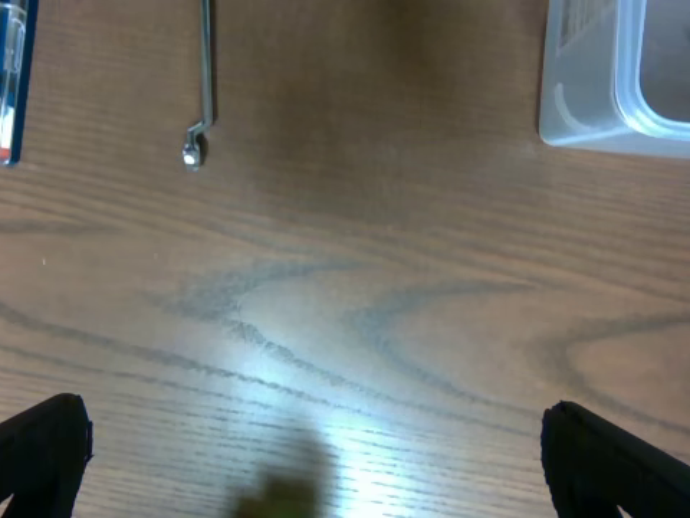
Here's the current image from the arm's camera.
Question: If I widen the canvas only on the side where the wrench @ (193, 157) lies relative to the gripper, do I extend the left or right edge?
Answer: Left

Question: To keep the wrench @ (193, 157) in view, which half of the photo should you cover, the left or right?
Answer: Right

